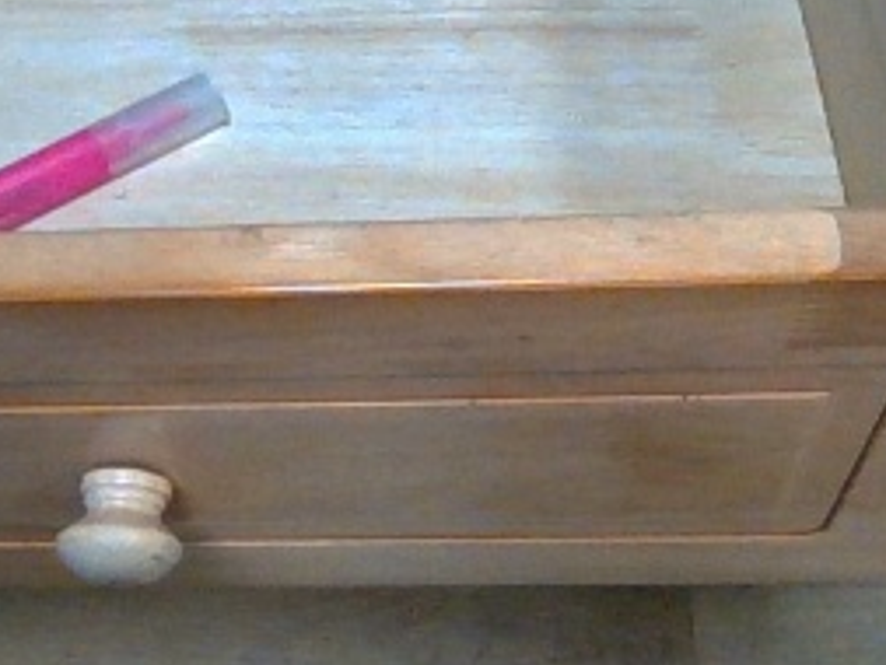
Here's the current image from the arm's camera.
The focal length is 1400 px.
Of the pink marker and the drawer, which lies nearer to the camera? The drawer is closer.
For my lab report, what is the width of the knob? Approximately 19 mm.
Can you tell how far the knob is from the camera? The knob sits about 269 mm away.
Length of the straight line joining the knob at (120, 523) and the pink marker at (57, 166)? Somewhere around 119 mm.
